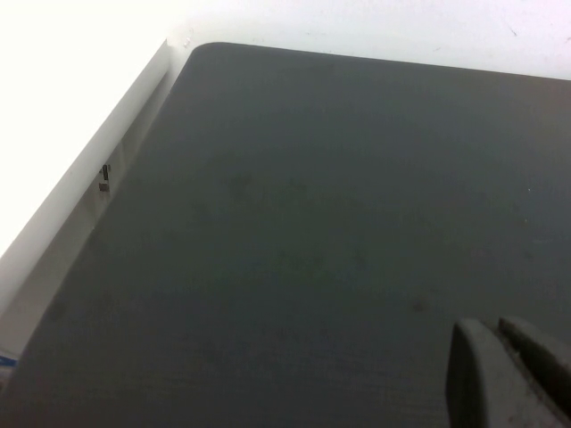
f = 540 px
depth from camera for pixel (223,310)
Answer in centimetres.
32.5 cm
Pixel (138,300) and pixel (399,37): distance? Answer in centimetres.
43.5 cm
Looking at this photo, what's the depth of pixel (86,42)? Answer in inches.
21.9 in
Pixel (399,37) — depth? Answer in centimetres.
60.4 cm
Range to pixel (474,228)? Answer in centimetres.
41.3 cm
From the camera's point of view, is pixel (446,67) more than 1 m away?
No
